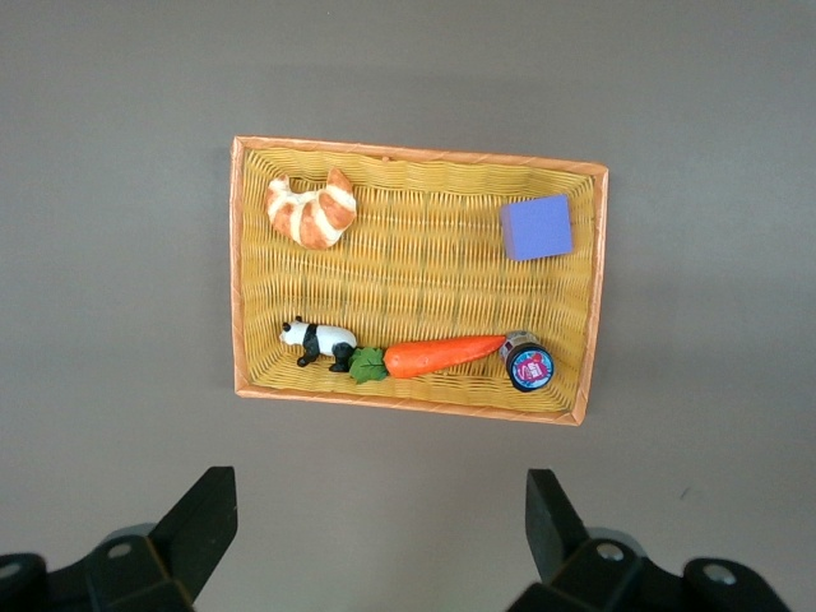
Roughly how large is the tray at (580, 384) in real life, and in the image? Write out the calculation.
Actual span ≈ 39.7 cm
Edge pixels: (231, 265), (601, 295)
Span in pixels = √((601 − 231)² + (295 − 265)²) = 371 px
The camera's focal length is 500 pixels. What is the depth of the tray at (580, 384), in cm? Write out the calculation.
Distance = focal length × actual span / span in pixels = 500 × 39.7 / 371 = 53.5 cm
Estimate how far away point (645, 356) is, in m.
0.601
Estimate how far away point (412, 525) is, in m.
0.645
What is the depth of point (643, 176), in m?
0.567
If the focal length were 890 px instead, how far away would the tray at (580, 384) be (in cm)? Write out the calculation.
Distance = focal length × actual span / span in pixels = 890 × 39.7 / 371 = 95.2 cm
